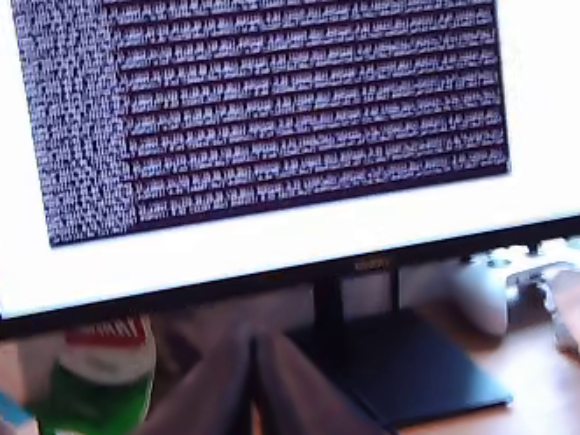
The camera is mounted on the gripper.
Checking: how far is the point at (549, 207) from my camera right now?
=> 25 inches.
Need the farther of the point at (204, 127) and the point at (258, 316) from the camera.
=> The point at (258, 316).
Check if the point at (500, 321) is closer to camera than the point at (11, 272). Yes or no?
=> No.
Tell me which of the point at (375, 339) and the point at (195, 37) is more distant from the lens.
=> The point at (375, 339).
